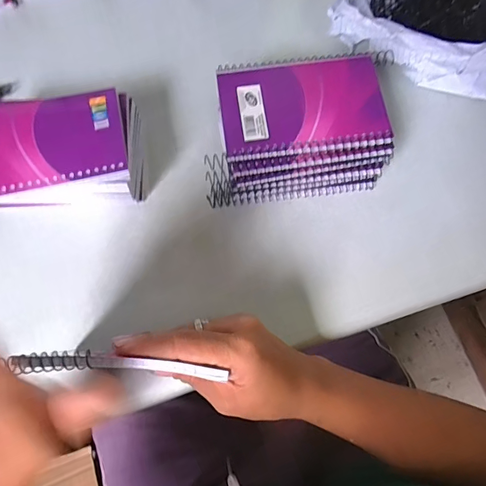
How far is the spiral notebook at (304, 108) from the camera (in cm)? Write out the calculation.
Edges: (221, 116), (383, 96)
Actual span ≈ 13.1 cm
Apparent span = √((383 − 221)² + (116 − 96)²) = 163 px
Focal length ≈ 380 px
Depth = focal length × actual span / apparent span = 380 × 13.1 / 163 = 30.5 cm
